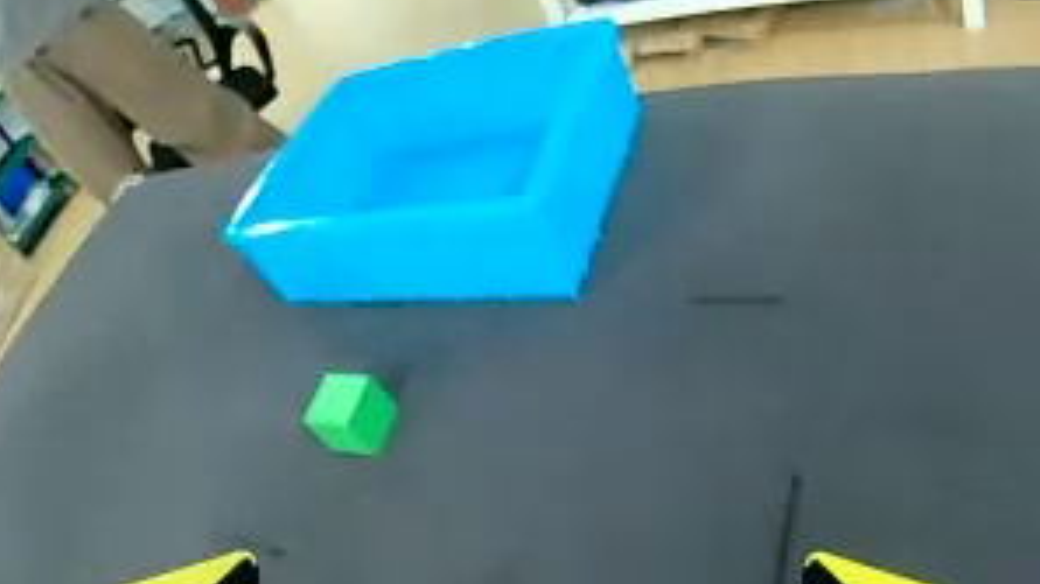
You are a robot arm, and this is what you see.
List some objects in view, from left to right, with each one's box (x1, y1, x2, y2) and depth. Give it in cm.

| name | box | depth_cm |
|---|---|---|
| blue plastic bin | [224, 21, 641, 304] | 48.9 |
| green cube | [305, 374, 399, 458] | 35.4 |

